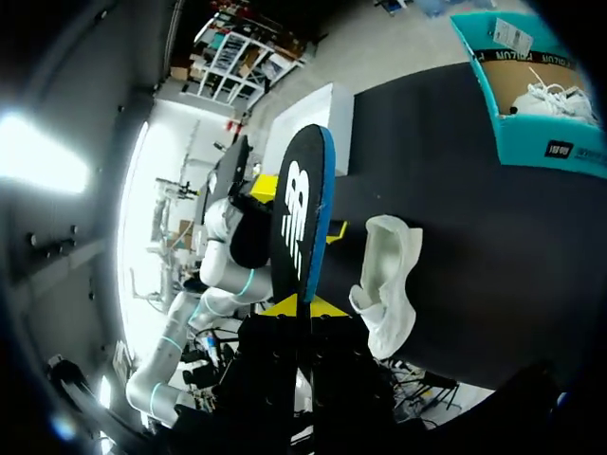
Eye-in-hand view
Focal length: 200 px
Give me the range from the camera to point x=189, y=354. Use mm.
It's roughly 3321 millimetres from the lens.
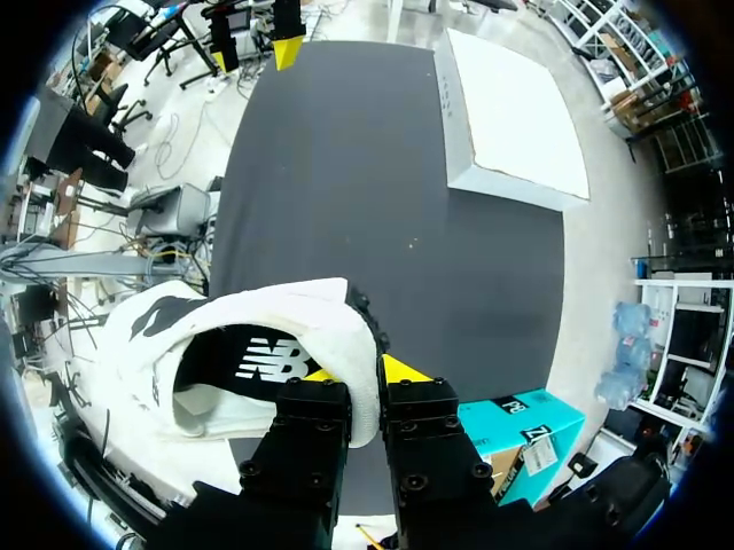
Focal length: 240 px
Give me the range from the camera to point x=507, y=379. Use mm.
It's roughly 395 millimetres from the lens.
